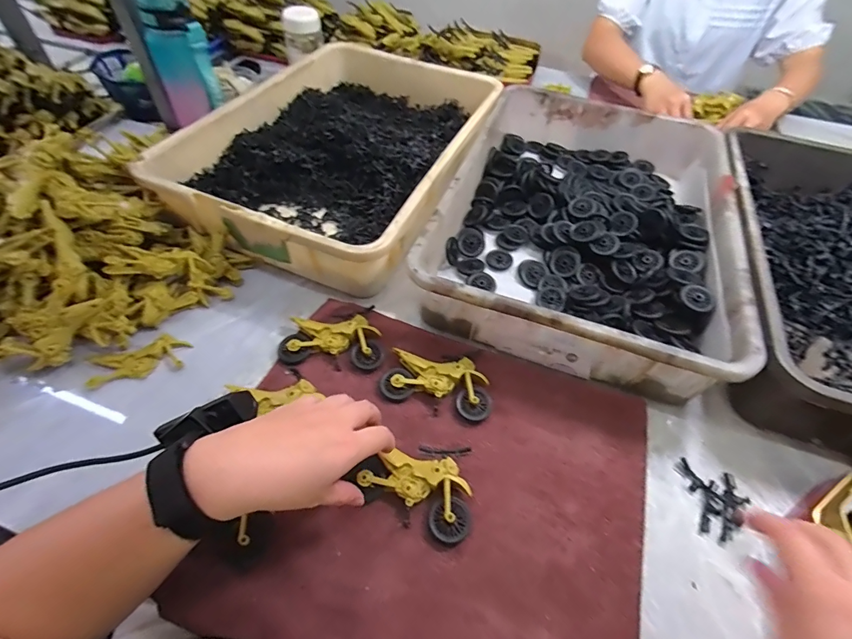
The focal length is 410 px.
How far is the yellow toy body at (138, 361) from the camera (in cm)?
45.8
